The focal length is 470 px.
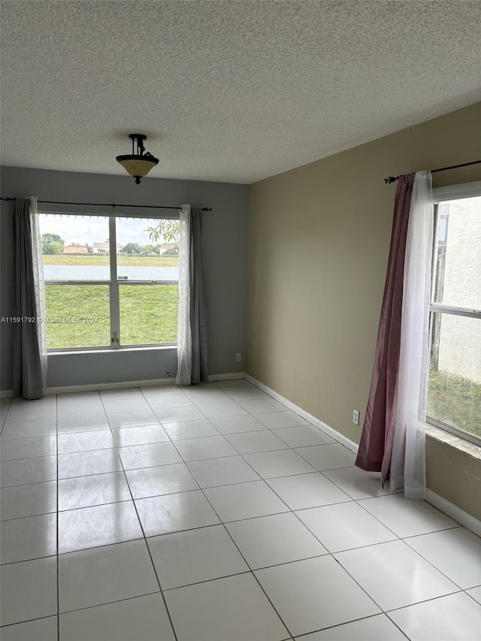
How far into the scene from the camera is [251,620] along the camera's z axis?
1.95 m

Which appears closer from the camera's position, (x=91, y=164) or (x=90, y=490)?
(x=90, y=490)

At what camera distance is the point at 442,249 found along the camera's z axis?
9.43ft

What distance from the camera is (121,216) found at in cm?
516

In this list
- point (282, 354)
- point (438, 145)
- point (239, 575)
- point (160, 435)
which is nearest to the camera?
point (239, 575)

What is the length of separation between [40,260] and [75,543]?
3.12 meters

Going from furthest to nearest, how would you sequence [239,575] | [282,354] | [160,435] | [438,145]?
[282,354], [160,435], [438,145], [239,575]

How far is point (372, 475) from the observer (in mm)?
3270

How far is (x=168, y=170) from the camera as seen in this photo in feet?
15.4

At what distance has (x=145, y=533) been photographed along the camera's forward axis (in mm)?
2543

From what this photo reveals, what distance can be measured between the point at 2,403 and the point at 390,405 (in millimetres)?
3706

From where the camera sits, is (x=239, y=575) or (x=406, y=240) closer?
(x=239, y=575)

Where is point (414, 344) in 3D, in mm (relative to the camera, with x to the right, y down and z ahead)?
(1069, 148, 2881)

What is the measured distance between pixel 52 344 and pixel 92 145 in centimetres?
236

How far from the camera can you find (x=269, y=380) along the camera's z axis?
17.0ft

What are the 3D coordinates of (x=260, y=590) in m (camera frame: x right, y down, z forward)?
(0.09, 1.22, 2.13)

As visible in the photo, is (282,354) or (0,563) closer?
(0,563)

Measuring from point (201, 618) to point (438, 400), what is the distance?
190cm

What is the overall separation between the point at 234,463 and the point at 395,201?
213 cm

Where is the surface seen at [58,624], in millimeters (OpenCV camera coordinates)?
(-739, 1236, 1908)

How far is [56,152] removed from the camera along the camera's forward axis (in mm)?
3949

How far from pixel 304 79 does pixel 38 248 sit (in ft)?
11.3

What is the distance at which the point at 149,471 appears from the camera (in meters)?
3.27
